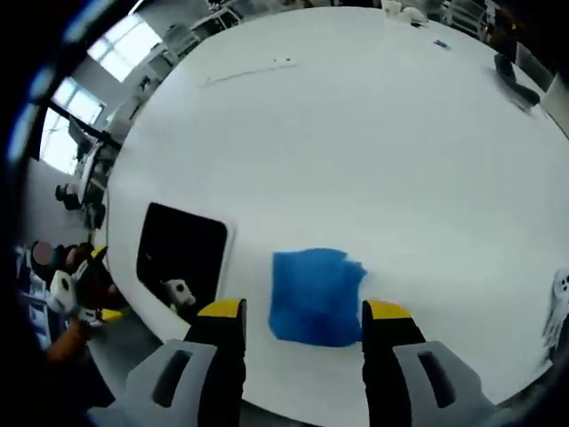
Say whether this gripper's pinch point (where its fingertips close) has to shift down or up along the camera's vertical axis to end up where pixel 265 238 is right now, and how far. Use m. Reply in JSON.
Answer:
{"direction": "up", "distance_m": 0.030}

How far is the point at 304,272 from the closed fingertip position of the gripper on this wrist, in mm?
48

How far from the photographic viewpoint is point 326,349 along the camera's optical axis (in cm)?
16.3

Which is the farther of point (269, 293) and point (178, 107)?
point (178, 107)

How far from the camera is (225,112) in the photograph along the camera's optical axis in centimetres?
29.4

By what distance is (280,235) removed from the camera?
20.7cm

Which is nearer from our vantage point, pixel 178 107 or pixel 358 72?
pixel 358 72

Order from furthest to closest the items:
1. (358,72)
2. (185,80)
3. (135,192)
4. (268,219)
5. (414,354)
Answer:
(185,80), (135,192), (358,72), (268,219), (414,354)

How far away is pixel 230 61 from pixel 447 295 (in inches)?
26.43

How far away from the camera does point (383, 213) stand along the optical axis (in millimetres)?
183

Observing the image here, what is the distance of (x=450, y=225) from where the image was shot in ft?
0.52

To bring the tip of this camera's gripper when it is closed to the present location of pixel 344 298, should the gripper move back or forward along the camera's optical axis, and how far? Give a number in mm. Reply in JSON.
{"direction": "forward", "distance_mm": 30}

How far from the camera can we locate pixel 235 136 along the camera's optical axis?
26.7 centimetres

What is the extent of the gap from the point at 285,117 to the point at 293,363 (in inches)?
12.78

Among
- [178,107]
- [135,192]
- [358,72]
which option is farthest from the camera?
[178,107]

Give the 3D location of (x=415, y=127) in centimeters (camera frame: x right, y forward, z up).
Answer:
(16.2, 19.4, 12.1)

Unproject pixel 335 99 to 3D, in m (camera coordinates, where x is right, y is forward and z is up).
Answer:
(0.060, 0.237, 0.177)

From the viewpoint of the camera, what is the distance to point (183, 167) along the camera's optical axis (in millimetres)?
287

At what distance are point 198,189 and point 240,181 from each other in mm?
79

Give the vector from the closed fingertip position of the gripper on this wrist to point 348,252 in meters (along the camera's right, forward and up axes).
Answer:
(0.042, 0.057, 0.019)

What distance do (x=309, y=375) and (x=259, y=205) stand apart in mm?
217

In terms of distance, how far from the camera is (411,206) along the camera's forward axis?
6.93 inches

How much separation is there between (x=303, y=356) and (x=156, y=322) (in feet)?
0.91

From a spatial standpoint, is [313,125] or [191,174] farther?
[191,174]

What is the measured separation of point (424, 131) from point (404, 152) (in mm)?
56

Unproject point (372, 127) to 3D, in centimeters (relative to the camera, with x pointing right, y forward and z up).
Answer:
(10.0, 21.0, 11.7)

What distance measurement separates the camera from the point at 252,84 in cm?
29.9
